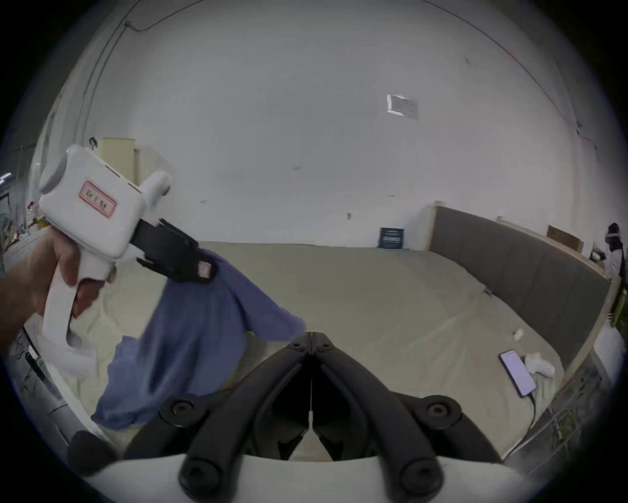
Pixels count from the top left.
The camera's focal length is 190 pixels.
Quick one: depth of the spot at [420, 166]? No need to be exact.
41 inches
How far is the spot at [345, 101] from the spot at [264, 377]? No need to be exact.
52 inches
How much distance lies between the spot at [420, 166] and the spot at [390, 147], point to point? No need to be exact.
10 inches
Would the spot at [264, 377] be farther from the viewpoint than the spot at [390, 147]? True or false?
False
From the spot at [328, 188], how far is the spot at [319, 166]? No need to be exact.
6 inches
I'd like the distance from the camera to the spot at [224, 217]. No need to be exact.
45 inches
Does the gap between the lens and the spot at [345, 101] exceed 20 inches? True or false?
True
